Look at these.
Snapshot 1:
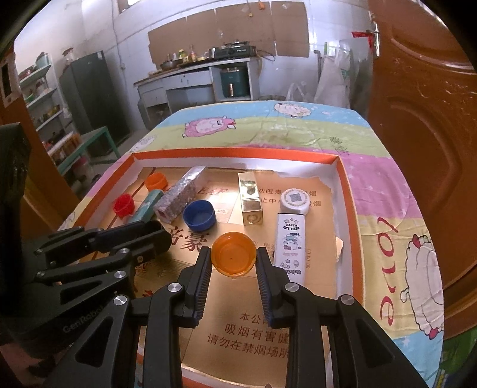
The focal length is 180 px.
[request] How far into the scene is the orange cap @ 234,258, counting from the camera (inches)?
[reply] ~4.7 inches.
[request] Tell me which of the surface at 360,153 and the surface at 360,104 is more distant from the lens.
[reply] The surface at 360,104.
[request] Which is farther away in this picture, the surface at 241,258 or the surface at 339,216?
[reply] The surface at 339,216.
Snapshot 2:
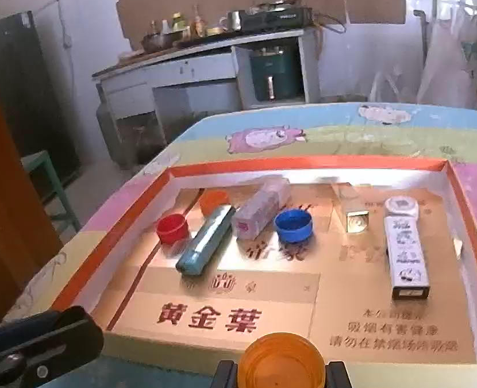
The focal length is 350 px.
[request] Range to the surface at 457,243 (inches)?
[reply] ~9.2 inches.
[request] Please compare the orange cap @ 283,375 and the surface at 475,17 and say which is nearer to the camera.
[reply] The orange cap @ 283,375.
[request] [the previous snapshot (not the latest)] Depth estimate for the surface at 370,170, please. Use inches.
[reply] ~8.3 inches.
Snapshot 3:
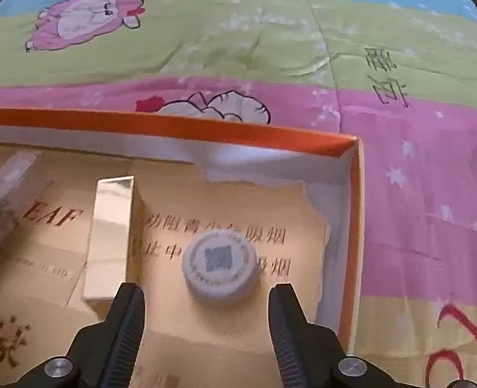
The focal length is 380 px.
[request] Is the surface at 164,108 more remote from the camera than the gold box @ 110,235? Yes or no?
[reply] Yes.
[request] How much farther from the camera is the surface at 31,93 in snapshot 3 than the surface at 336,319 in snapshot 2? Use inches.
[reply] 1.7 inches.
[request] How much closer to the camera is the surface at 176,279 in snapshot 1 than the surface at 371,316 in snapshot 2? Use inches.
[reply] 2.2 inches.
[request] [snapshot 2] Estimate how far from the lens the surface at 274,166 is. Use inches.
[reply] ~14.3 inches.
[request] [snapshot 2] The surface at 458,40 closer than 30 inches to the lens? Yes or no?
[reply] No.
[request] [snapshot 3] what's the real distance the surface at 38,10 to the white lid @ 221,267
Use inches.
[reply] ~14.0 inches.
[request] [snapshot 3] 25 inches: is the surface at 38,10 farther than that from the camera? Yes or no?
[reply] No.
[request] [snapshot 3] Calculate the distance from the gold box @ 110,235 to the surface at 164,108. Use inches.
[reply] ~3.9 inches.
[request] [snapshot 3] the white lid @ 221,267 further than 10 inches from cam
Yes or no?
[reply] No.
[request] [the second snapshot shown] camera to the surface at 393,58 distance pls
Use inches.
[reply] ~71.0 inches.
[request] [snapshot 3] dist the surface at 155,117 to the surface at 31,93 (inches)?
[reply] ~5.6 inches.
